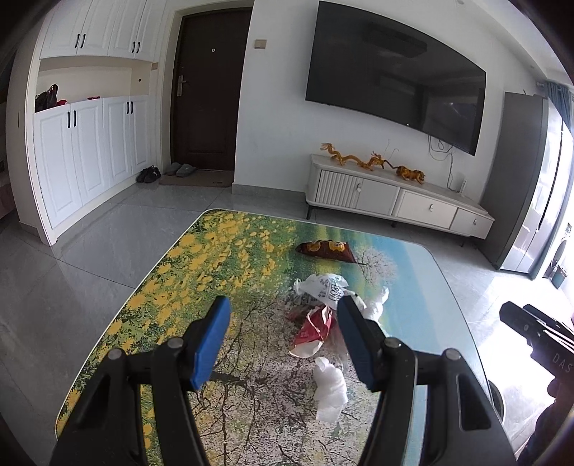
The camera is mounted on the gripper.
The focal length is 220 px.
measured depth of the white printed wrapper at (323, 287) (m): 0.3
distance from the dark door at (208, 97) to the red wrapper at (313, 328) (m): 2.4
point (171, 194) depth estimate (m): 1.7
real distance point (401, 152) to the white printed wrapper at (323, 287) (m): 1.7
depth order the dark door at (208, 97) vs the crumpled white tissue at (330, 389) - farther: dark door
